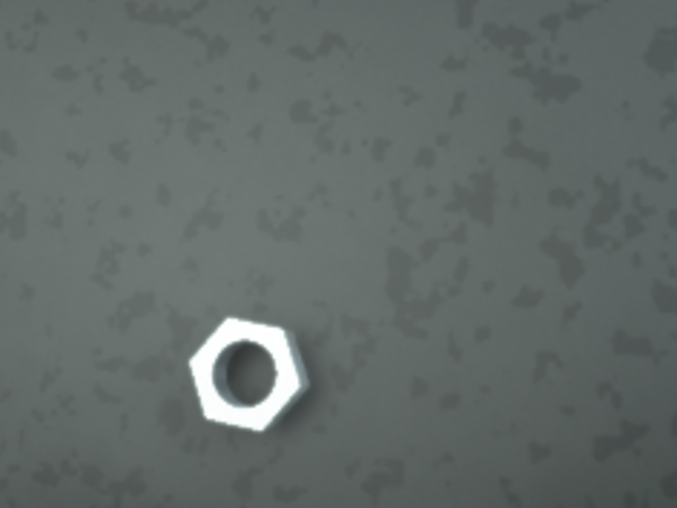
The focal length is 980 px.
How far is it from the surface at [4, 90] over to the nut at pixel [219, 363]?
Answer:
~54 mm.
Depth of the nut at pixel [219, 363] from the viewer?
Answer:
~130 mm.
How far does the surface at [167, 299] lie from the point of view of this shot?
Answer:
~137 mm.
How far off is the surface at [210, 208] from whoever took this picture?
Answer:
~138 mm.
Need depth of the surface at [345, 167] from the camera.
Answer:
~135 mm.
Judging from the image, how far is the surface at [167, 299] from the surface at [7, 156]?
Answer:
~34 mm.
